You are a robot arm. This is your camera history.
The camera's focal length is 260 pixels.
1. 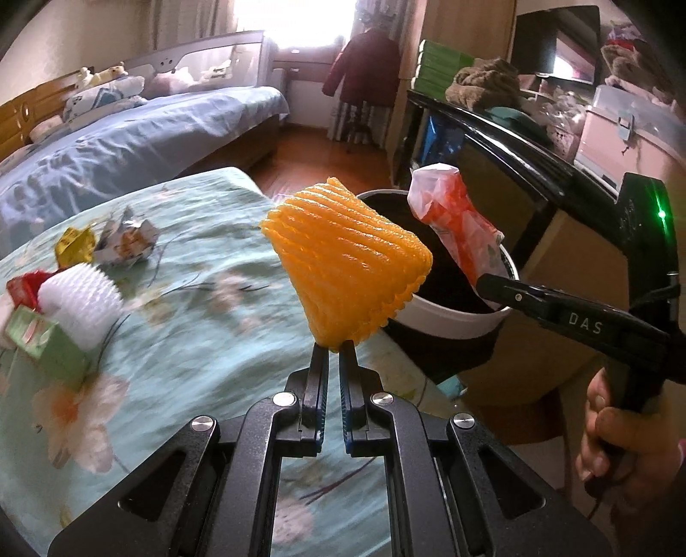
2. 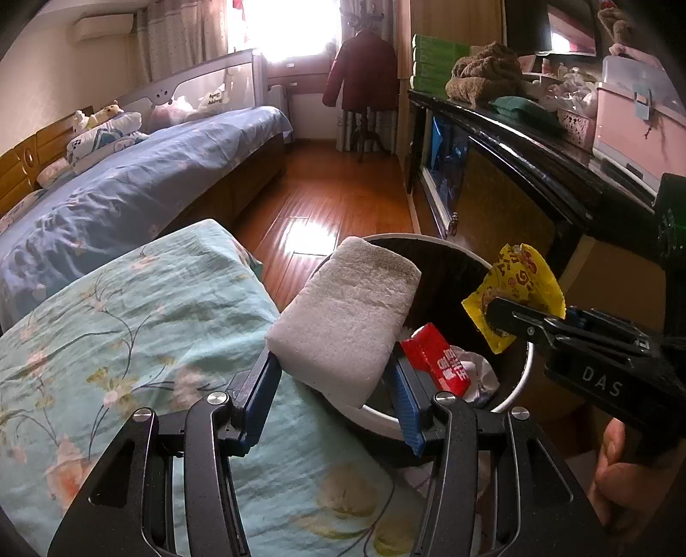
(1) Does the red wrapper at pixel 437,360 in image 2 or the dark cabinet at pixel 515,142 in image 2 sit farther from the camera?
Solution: the dark cabinet
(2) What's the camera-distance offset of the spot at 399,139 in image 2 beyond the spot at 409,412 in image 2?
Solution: approx. 174 centimetres
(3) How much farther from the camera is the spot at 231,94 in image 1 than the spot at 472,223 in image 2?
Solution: 54 centimetres
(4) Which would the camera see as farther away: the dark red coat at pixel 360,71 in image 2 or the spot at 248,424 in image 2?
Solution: the dark red coat at pixel 360,71 in image 2
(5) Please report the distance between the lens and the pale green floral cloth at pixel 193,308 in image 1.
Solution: approx. 19 centimetres
